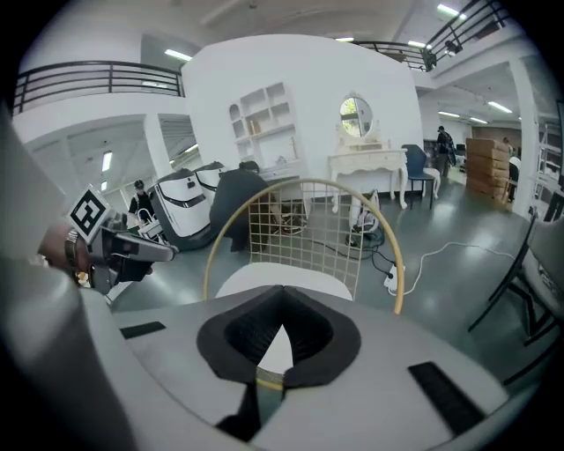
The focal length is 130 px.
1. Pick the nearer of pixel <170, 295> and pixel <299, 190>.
pixel <170, 295>
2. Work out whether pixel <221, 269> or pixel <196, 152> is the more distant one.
pixel <196, 152>
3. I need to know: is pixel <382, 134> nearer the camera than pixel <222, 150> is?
yep
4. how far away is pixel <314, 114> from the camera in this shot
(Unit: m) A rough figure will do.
about 1.5 meters
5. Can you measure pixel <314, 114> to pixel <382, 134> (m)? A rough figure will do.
about 1.0 meters
